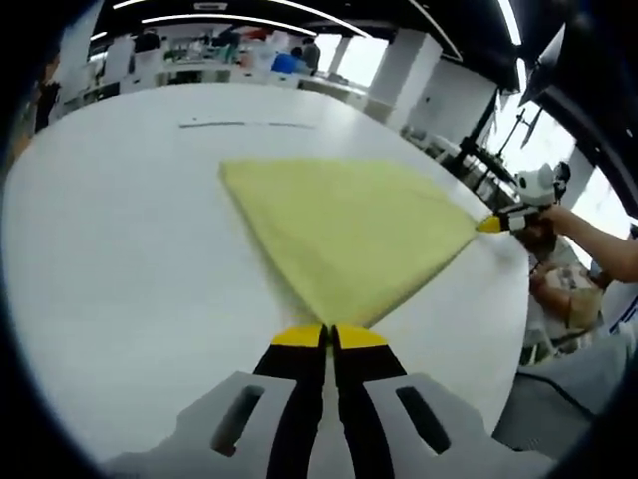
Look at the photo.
The yellow garment located at (344, 230) lies at roughly 204 mm from the camera.
The point at (163, 139) lies at roughly 228 mm from the camera.
The point at (359, 203) lies at roughly 246 mm from the camera.
The point at (475, 252) lies at roughly 280 mm from the camera.
The point at (188, 197) lies at roughly 171 mm from the camera.
